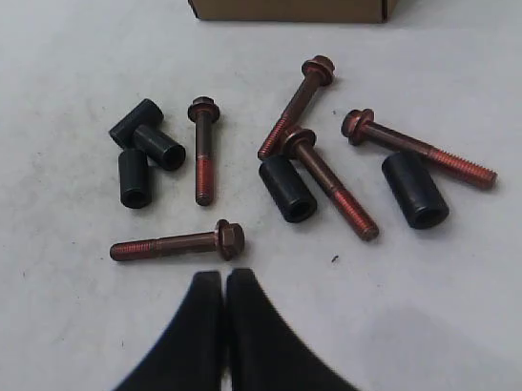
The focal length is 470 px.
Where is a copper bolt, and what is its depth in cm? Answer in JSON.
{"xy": [360, 127], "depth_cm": 24.2}
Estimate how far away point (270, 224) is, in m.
0.237
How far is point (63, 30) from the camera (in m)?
0.442
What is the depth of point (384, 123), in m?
0.254
